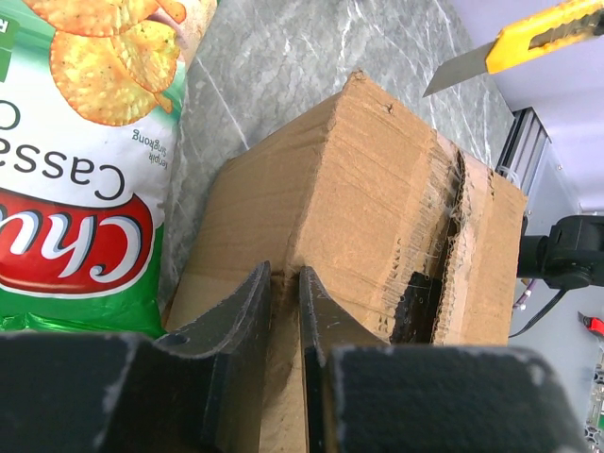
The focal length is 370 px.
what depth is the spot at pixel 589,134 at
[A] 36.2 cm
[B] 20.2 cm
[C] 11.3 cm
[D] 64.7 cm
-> D
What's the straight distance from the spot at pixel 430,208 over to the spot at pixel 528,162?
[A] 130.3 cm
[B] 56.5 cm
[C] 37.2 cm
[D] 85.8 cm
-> B
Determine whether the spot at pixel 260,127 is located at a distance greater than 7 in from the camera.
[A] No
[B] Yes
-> B
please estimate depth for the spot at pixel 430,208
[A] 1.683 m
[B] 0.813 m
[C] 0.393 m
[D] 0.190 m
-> D
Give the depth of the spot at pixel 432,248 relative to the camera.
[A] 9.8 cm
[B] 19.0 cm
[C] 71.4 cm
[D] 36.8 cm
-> B
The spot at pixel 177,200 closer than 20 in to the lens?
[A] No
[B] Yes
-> B
